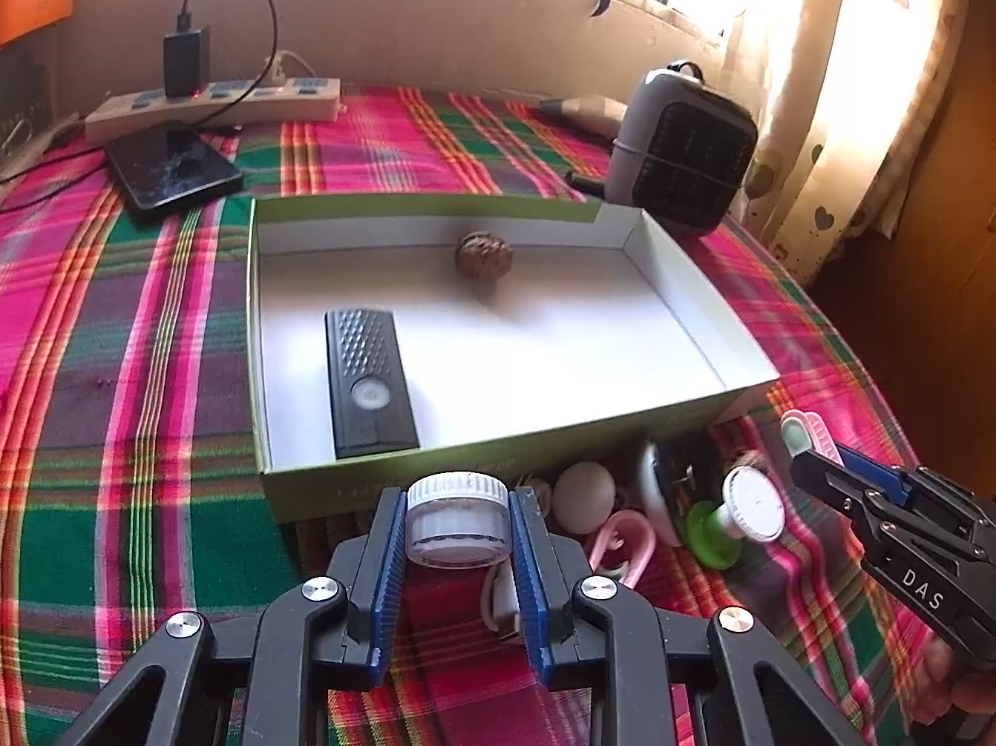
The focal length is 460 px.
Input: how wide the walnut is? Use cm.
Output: About 3.0 cm.
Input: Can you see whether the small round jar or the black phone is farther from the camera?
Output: The black phone.
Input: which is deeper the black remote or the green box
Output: The green box.
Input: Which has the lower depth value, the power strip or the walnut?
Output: The walnut.
